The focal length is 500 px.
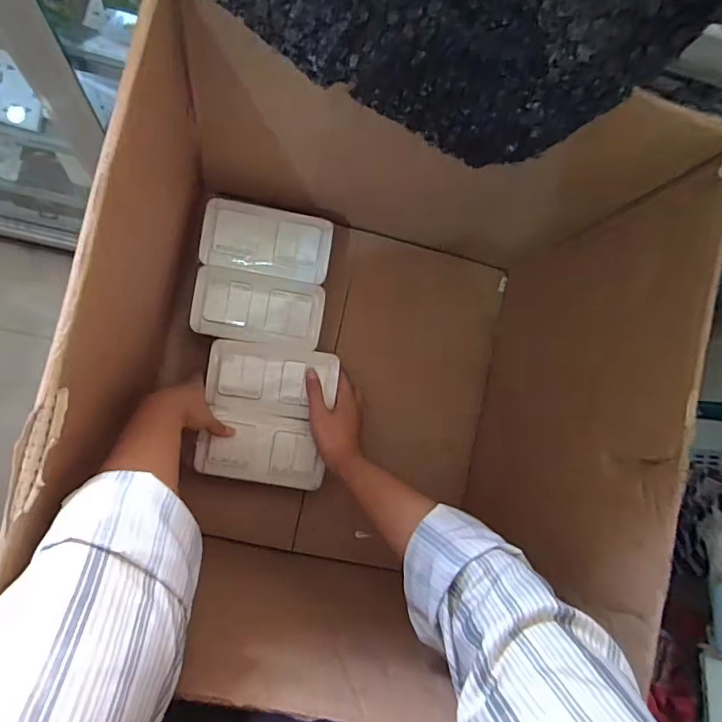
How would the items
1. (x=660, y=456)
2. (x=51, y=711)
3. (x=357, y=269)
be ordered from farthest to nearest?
(x=357, y=269)
(x=660, y=456)
(x=51, y=711)

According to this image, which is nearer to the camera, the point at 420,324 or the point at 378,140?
the point at 378,140

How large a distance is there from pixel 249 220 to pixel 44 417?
366mm

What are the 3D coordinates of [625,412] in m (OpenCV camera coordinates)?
(0.217, 0.045, 0.448)

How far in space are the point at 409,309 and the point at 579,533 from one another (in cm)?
35.0

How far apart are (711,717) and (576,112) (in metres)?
0.53

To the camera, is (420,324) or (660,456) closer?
(660,456)

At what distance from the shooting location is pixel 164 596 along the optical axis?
256 millimetres

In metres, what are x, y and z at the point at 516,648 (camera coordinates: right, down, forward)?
(0.087, 0.164, 0.288)

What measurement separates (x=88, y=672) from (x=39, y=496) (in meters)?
0.12

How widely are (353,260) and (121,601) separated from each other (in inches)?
20.20

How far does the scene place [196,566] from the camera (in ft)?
0.96

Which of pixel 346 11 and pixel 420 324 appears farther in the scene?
pixel 420 324

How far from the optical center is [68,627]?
8.19 inches

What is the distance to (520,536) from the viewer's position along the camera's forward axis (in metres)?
0.53

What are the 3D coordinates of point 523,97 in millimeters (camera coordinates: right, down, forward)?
(113, -187, 390)

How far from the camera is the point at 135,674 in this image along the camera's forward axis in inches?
8.33

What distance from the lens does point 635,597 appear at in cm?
37.3

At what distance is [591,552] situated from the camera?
42.8 cm

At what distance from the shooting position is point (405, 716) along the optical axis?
320 millimetres

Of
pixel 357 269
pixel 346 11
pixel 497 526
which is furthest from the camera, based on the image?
pixel 357 269

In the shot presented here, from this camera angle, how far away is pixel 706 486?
2.610ft

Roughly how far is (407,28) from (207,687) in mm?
442
